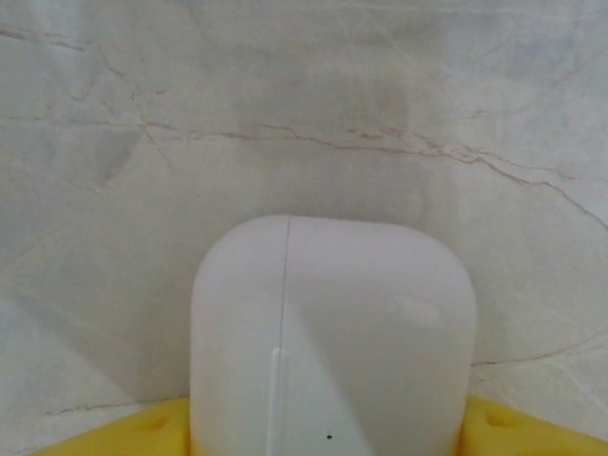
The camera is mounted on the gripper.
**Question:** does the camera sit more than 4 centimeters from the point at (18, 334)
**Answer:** yes

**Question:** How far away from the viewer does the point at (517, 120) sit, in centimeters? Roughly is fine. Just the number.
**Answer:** 8

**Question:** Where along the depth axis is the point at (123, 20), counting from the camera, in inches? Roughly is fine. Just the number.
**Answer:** 3

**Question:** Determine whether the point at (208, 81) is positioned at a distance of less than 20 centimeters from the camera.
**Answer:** yes

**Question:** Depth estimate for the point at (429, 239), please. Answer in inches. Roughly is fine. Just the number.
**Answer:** 3

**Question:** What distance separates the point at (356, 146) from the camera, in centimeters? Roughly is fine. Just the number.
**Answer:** 8

